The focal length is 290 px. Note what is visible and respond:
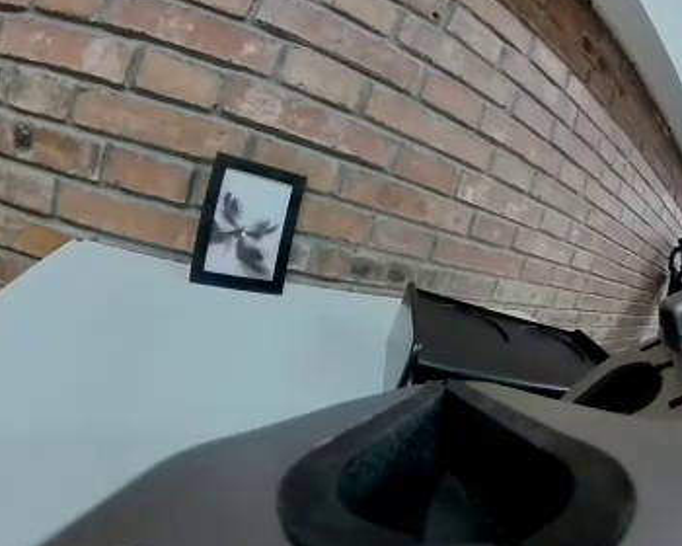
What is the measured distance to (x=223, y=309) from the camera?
0.33 metres

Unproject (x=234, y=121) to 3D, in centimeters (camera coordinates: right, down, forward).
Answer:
(-13.8, -17.6, 33.9)

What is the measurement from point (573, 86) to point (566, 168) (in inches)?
7.08

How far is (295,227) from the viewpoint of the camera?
41.1 centimetres

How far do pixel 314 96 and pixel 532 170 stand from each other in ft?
1.36

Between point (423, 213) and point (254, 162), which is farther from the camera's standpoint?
point (423, 213)

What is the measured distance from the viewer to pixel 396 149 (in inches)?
15.38

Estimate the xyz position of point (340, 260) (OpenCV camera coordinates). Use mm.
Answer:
(-2, -18, 441)

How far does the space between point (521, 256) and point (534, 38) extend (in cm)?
43.9

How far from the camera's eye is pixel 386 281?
1.556ft

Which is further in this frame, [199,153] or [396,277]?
[396,277]

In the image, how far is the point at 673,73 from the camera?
279mm

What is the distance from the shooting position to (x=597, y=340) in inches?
30.73

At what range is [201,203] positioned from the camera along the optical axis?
37.1 centimetres

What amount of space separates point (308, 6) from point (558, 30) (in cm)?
46.8

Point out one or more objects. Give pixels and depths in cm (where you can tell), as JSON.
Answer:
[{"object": "black box", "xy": [497, 350], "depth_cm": 24.1}, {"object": "white table", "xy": [84, 334]}]

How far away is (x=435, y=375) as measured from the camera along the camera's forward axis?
0.20 m
